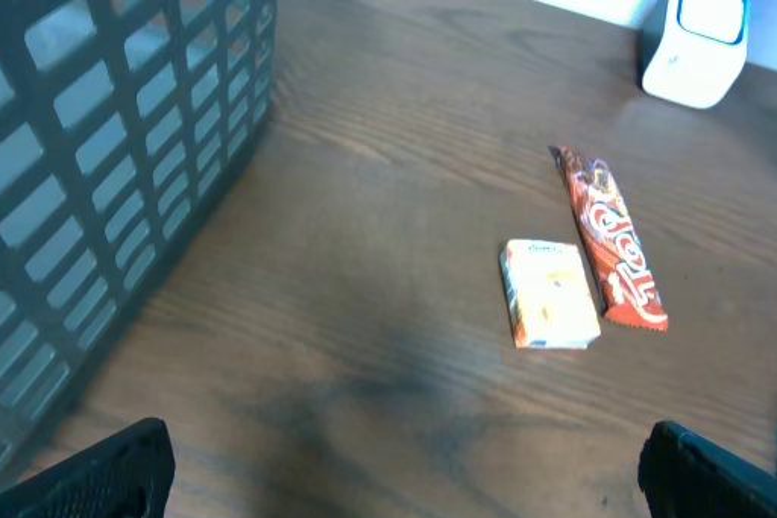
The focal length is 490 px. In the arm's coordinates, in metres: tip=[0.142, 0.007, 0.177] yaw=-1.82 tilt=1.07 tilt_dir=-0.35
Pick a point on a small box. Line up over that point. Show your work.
Small box: at (547, 289)
Spot straight below the gripper: below the picture
Gap right in the picture ~ 0.129 m
Gap up in the picture ~ 0.156 m
Picture right, in the arm's axes = (cos(yaw), sin(yaw)) = (cos(-1.82), sin(-1.82)) = (-0.247, -0.969)
Picture up, in the arm's axes = (-sin(yaw), cos(yaw)) = (0.969, -0.247)
Move = gap right * picture right + gap up * picture up = 0.129 * (-0.247, -0.969) + 0.156 * (0.969, -0.247) = (0.119, -0.164) m
Goal = tip + move = (0.142, 0.007) + (0.119, -0.164) = (0.261, -0.157) m
Length of the move = sqrt(0.119**2 + (-0.164)**2) = 0.203 m
Lined up before the move (within 0.02 m)? 0.203 >= 0.02, so no
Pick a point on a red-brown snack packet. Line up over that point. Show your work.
Red-brown snack packet: at (624, 278)
Spot straight below the gripper: below the picture
Gap right in the picture ~ 0.195 m
Gap up in the picture ~ 0.175 m
Picture right, in the arm's axes = (cos(yaw), sin(yaw)) = (cos(-1.82), sin(-1.82)) = (-0.247, -0.969)
Picture up, in the arm's axes = (-sin(yaw), cos(yaw)) = (0.969, -0.247)
Move = gap right * picture right + gap up * picture up = 0.195 * (-0.247, -0.969) + 0.175 * (0.969, -0.247) = (0.121, -0.232) m
Goal = tip + move = (0.142, 0.007) + (0.121, -0.232) = (0.263, -0.225) m
Length of the move = sqrt(0.121**2 + (-0.232)**2) = 0.262 m
Lined up before the move (within 0.02 m)? 0.262 >= 0.02, so no
